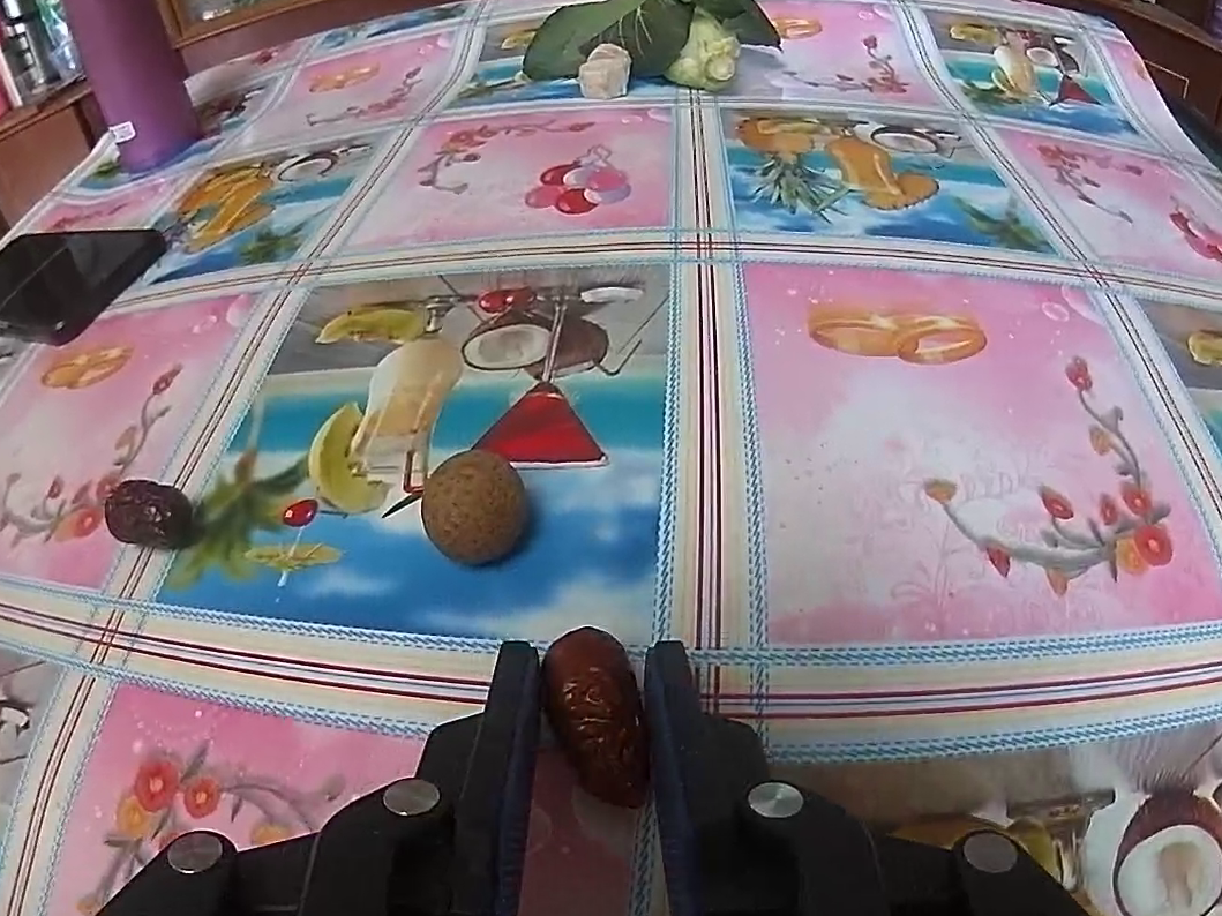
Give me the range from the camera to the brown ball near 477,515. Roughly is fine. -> Somewhere near 5 in.
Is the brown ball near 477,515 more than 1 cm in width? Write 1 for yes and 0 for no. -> 1
